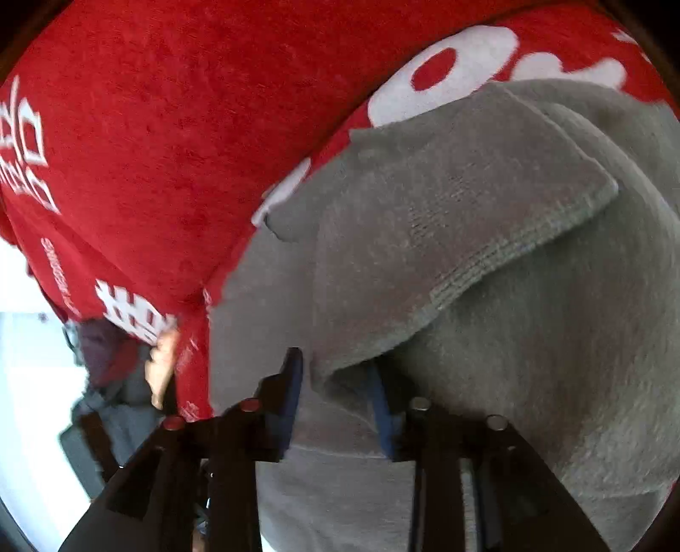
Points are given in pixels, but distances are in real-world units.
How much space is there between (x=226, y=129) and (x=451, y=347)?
21.3 centimetres

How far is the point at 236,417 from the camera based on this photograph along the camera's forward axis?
75 millimetres

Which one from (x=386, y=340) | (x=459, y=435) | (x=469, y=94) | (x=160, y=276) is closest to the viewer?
(x=459, y=435)

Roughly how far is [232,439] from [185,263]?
0.323m

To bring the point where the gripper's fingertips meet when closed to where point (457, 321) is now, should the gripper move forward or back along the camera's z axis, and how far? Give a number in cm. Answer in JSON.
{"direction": "back", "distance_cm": 2.2}

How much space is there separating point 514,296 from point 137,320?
774mm

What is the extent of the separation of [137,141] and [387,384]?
0.251 meters

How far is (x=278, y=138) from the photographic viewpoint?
0.628ft

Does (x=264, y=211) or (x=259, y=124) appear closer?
(x=259, y=124)

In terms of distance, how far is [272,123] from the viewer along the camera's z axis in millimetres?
174

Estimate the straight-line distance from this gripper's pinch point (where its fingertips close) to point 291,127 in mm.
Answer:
182

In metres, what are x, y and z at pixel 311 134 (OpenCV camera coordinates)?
(-0.019, -0.134, 0.198)

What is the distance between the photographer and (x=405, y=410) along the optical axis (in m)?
0.079

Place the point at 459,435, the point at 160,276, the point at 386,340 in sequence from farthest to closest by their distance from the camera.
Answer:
the point at 160,276
the point at 386,340
the point at 459,435

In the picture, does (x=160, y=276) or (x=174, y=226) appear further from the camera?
(x=160, y=276)

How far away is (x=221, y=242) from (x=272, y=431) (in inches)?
11.09

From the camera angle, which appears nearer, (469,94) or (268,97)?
(469,94)

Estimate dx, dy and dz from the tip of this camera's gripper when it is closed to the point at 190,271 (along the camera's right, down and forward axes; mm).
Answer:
(-215, -63, 221)

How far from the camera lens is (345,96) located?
167 millimetres

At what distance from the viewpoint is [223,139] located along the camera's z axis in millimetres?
174

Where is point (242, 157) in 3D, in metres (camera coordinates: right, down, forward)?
(-0.080, -0.115, 0.197)

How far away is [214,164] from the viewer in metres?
0.195

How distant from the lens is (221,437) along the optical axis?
0.217 ft

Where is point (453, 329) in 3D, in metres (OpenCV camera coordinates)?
(0.053, 0.018, 0.108)

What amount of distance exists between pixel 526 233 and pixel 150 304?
62.4cm

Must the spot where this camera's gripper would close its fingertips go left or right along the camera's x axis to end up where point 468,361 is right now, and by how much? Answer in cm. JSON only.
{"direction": "right", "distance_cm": 5.9}

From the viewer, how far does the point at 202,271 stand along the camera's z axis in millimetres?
357
